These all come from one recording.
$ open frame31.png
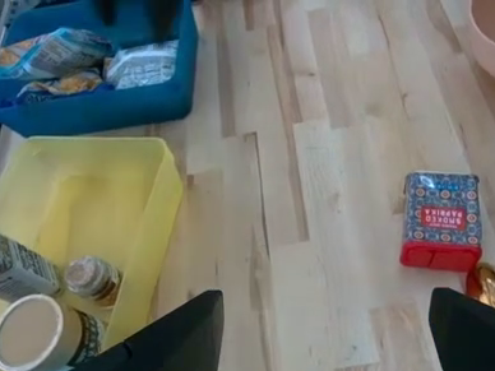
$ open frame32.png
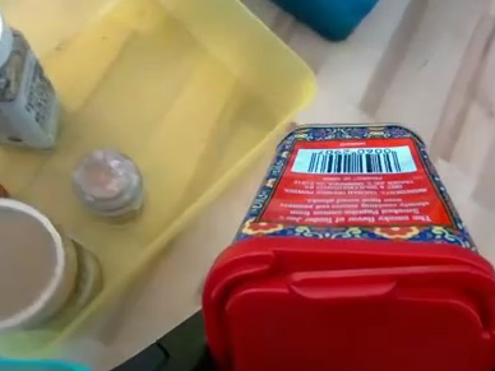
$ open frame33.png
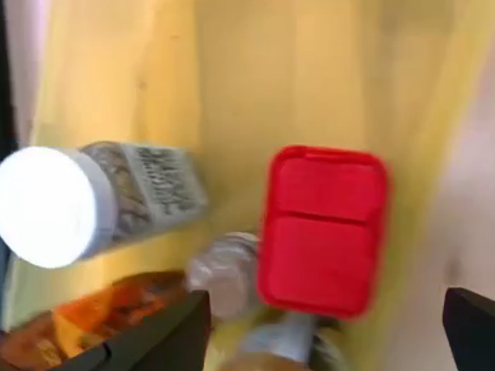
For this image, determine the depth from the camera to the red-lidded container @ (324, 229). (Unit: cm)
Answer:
15.7 centimetres
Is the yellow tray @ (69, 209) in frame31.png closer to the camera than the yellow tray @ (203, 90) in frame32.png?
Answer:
No
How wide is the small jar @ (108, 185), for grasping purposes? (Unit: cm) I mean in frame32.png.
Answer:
3.9 centimetres
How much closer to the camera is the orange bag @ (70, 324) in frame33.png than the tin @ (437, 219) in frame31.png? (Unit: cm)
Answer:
17.8 centimetres
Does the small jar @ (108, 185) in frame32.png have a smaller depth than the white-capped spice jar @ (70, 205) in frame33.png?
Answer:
No
